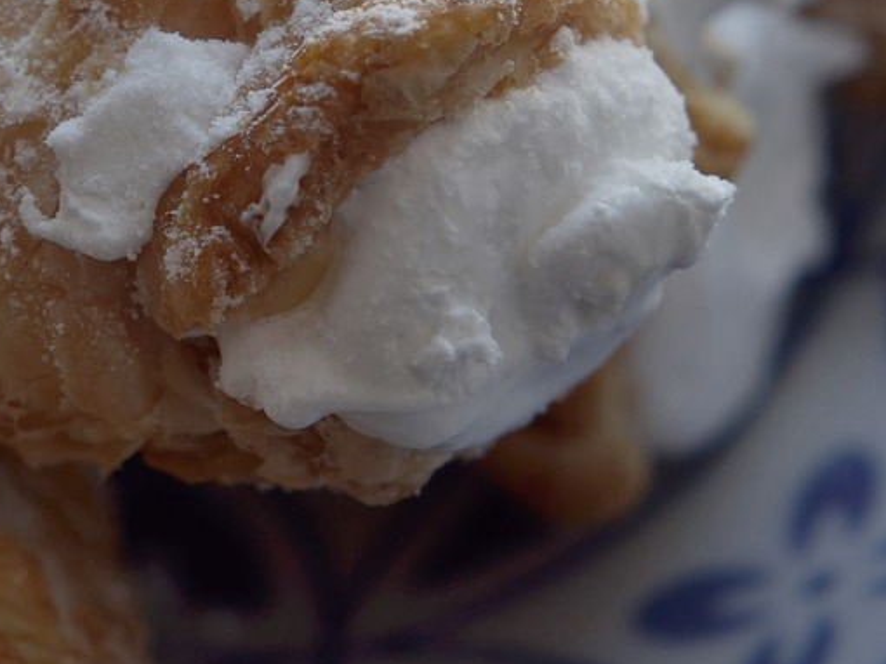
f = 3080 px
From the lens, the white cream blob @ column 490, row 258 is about 168 mm away.
